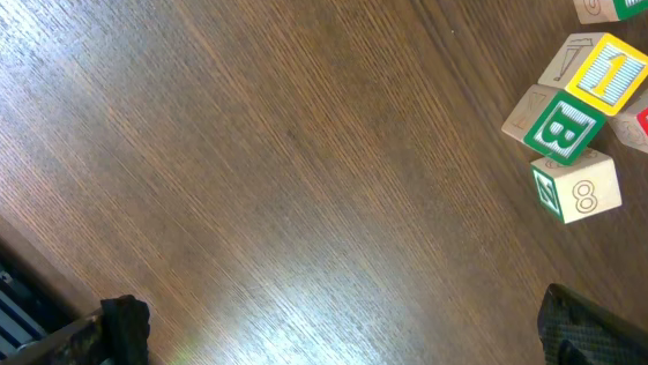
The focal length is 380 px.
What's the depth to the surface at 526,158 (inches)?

8.8 inches.

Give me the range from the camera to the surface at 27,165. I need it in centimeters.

25.2 centimeters.

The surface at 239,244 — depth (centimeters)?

25.9 centimeters.

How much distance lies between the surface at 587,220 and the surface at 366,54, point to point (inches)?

6.8 inches.

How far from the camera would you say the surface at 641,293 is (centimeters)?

24.7 centimeters.

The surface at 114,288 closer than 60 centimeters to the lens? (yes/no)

Yes.

